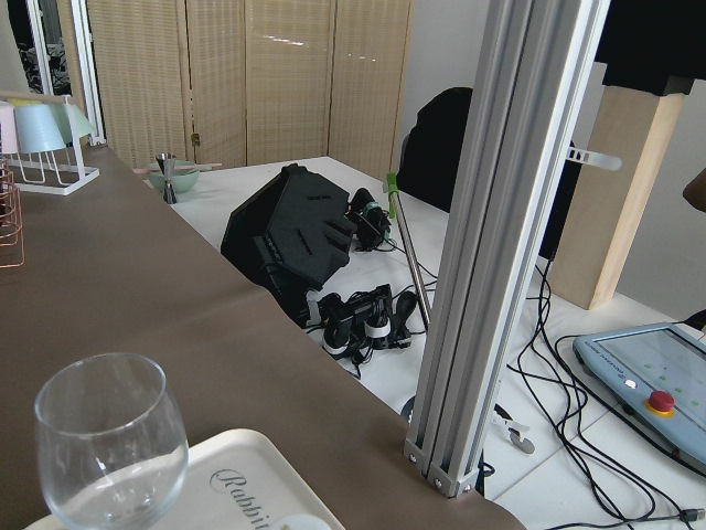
> I'd like the distance from the camera to the surface at [21, 229]. Tell me briefly.
I'd estimate 84.4 centimetres.
> I'd like the distance from the camera to the surface at [49, 377]. Tell me briefly.
I'd estimate 55.6 centimetres.
> I'd like the distance from the camera to the surface at [442, 384]. Tell me briefly.
I'd estimate 42.5 centimetres.
> I'd like the distance from the camera to the surface at [517, 137]. Tell me briefly.
I'd estimate 31.8 centimetres.
> I'd like the distance from the camera to the surface at [620, 486]. Tell me briefly.
I'd estimate 61.1 centimetres.
> I'd like the distance from the camera to the surface at [166, 477]. Tell me briefly.
I'd estimate 27.7 centimetres.
> I'm checking: the surface at [147, 32] further than 370 centimetres from the camera? (Y/N)
N
